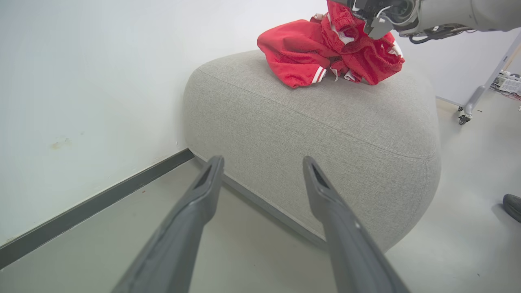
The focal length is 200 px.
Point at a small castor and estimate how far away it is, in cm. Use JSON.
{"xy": [462, 119], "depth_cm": 124.0}
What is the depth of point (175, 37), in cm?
45.4
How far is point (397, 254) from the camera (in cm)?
51.3
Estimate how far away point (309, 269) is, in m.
0.462
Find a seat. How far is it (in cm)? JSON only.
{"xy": [325, 134], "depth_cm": 32.9}
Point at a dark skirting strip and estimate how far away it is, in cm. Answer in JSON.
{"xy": [102, 203], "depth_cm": 49.6}
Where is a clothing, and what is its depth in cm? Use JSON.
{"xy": [309, 57], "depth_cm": 37.8}
